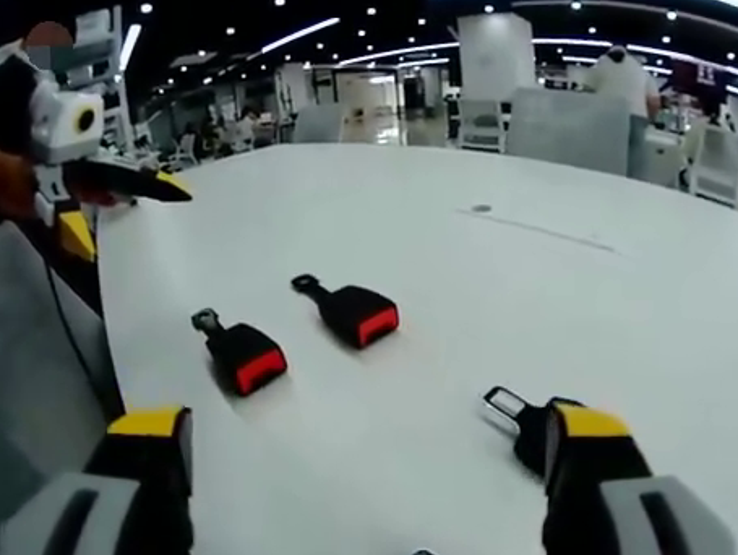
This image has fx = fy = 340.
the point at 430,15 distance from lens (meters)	4.39
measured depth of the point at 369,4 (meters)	3.99
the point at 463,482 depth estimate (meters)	0.18
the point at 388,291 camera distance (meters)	0.38
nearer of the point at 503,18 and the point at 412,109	point at 503,18
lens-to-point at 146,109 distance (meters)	4.73
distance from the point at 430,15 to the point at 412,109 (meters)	1.80
